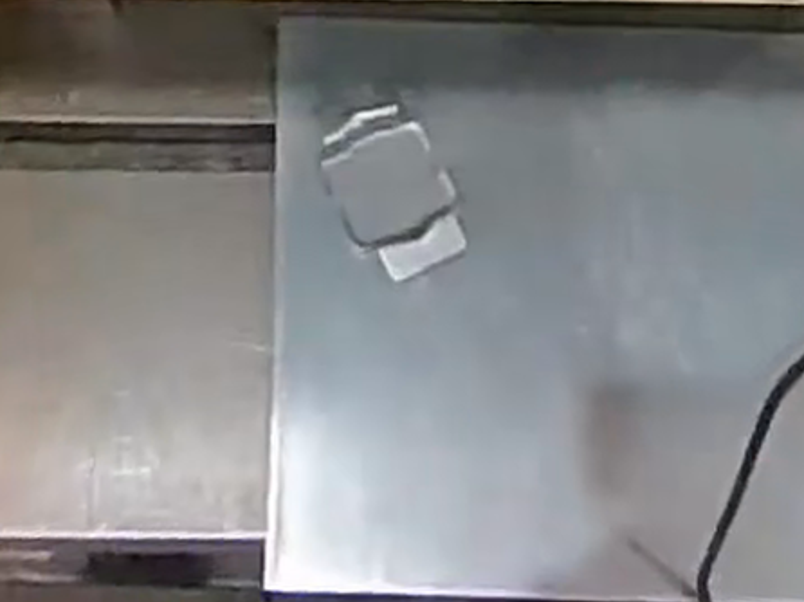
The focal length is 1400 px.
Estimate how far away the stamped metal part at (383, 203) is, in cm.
63.5
